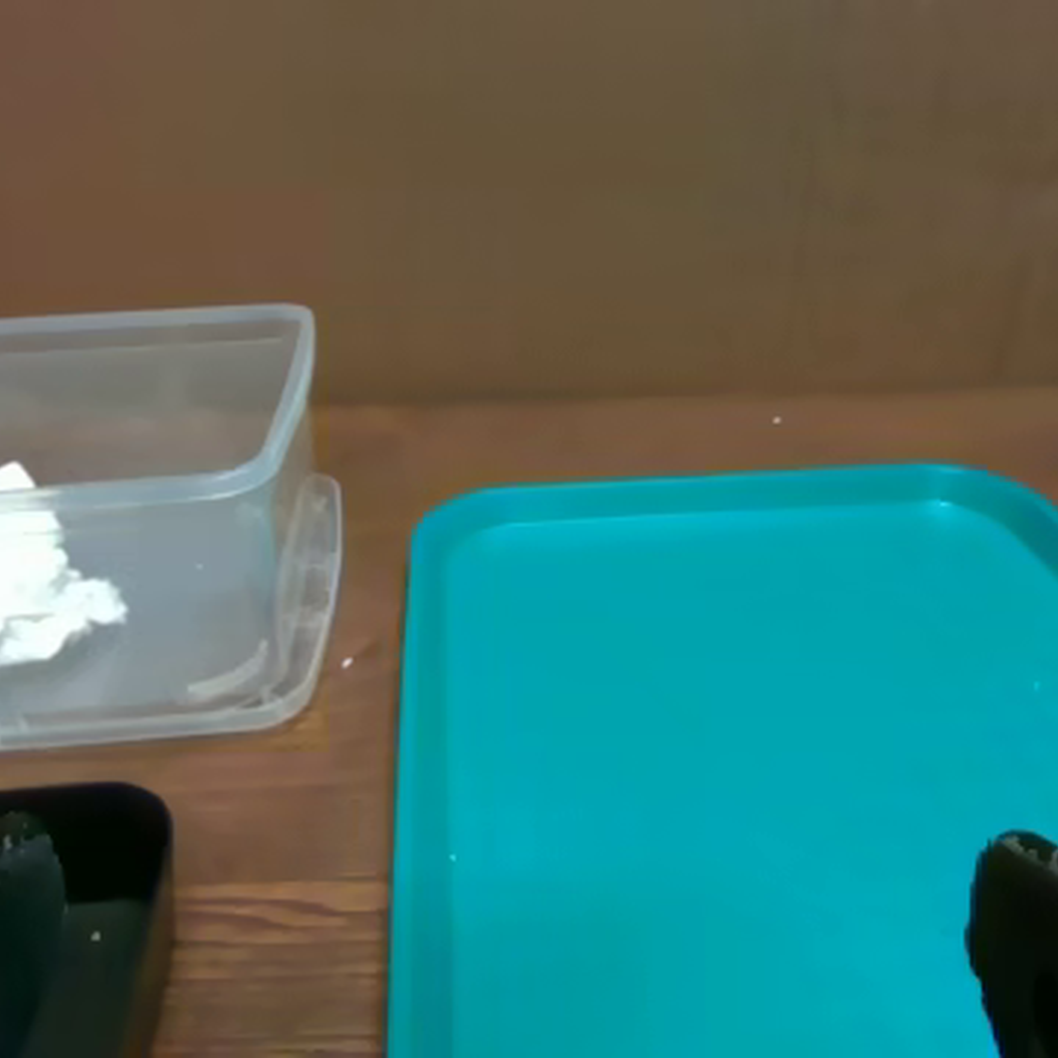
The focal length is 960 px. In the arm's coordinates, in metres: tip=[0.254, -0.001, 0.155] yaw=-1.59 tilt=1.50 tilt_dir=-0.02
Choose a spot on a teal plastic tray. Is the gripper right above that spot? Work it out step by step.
Teal plastic tray: at (774, 680)
Where the gripper would land: below the picture
Error right in the picture ≈ 0.097 m
Error up in the picture ≈ 0.224 m
Picture right, in the arm's axes = (cos(yaw), sin(yaw)) = (cos(-1.59), sin(-1.59)) = (-0.019, -1.000)
Picture up, in the arm's axes = (-sin(yaw), cos(yaw)) = (1.000, -0.019)
Move = error right × picture right + error up × picture up = 0.097 × (-0.019, -1.000) + 0.224 × (1.000, -0.019) = (0.222, -0.101) m
Target = tip + move = (0.254, -0.001) + (0.222, -0.101) = (0.476, -0.102) m
Distance to move = √(0.222² + (-0.101)²) = 0.244 m
Lined up (within 0.02 m)? 0.244 ≥ 0.02, so no
